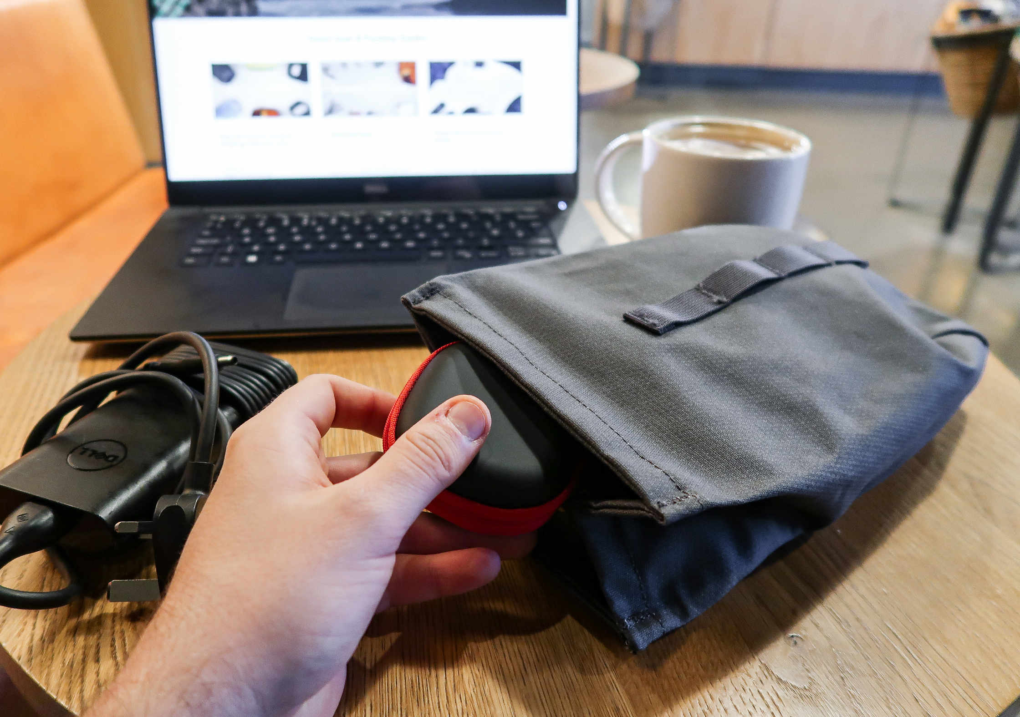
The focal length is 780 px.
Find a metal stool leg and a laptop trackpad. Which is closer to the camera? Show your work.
Metal stool leg: at (975, 143), depth ≈ 159.1 cm
Laptop trackpad: at (355, 294), depth ≈ 48.4 cm
Depths: 48.4 < 159.1
Closer to the camera: laptop trackpad
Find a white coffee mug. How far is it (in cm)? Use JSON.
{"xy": [709, 175], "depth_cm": 49.6}
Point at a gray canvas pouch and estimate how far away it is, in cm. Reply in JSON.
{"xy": [706, 401], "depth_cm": 31.8}
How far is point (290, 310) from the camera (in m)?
0.47
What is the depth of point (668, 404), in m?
0.31
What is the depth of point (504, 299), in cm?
36.1
